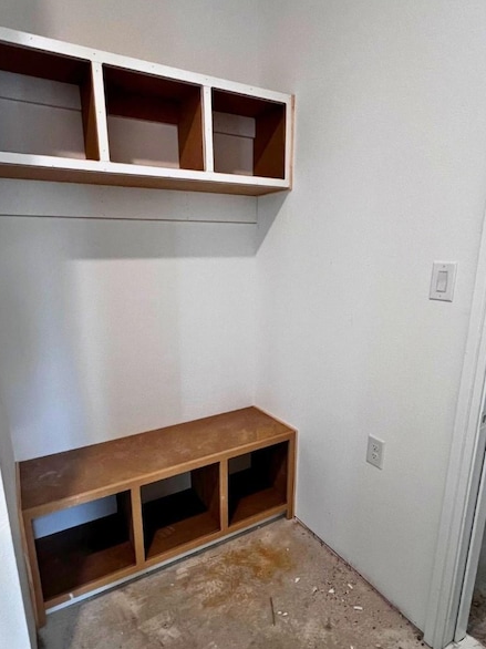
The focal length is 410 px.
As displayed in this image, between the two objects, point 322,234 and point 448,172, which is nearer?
point 448,172

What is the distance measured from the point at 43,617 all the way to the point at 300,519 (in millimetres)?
1207

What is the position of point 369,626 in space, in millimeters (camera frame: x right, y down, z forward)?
(469, 1128, 1477)

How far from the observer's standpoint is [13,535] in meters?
1.00

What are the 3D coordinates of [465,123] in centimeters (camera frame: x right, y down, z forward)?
(63, -57, 122)

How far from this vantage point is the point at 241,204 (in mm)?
2060

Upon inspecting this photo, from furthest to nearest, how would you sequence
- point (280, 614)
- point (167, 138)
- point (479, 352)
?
point (167, 138)
point (280, 614)
point (479, 352)

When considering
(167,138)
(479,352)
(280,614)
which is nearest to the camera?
(479,352)

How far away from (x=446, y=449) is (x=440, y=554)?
37 cm

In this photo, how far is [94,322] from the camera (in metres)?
1.77

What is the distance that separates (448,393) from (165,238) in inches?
51.8

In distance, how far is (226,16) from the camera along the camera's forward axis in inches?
75.2

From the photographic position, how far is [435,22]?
1263 millimetres

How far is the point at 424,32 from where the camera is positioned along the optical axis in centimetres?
129

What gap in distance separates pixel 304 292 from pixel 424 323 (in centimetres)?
60

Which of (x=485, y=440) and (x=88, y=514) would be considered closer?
(x=485, y=440)

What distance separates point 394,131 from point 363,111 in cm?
17

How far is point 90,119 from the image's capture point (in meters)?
1.46

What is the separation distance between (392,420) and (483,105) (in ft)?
3.32

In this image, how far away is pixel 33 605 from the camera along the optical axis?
1390 millimetres

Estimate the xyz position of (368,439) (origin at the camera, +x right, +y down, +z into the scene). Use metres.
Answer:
(0.49, 0.46, 1.61)

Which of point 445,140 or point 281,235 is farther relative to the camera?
point 281,235

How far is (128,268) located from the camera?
71.6 inches
